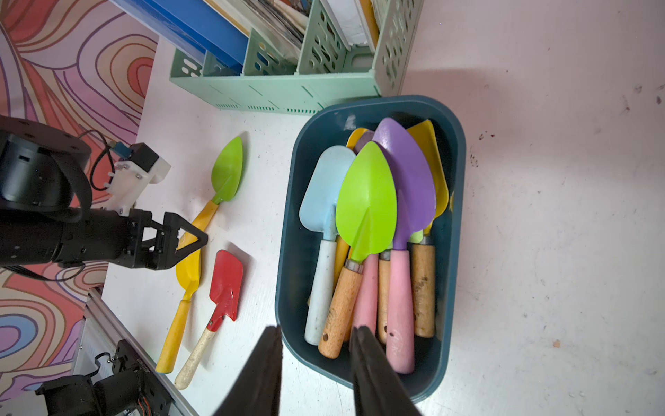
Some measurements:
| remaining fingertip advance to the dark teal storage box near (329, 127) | 20.8cm |
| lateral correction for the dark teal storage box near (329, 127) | right by 0.6cm |
